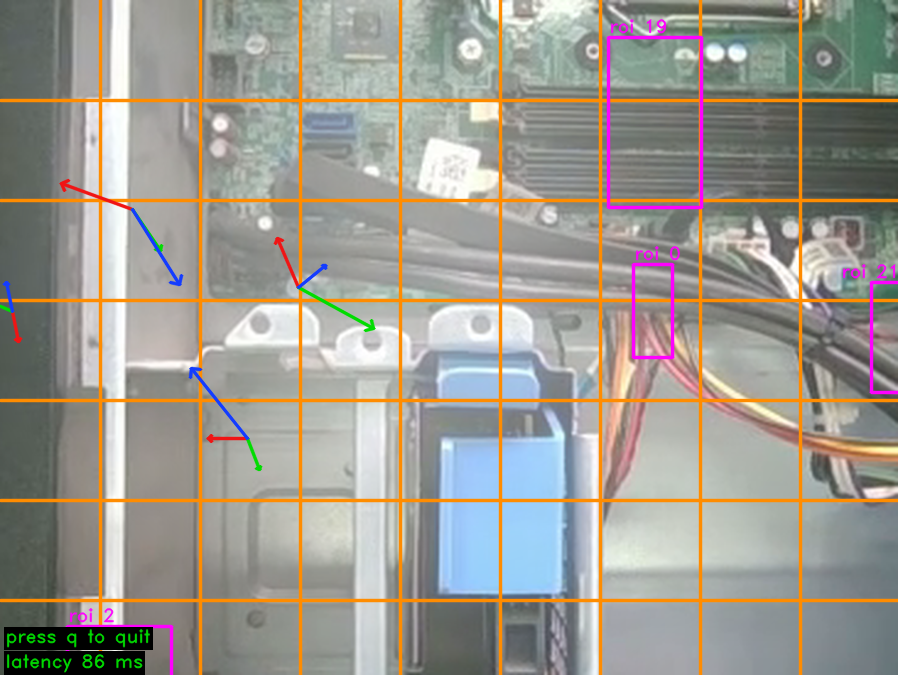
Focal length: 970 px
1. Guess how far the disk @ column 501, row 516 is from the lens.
About 0.159 m
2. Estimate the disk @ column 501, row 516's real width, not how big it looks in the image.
About 0.021 m
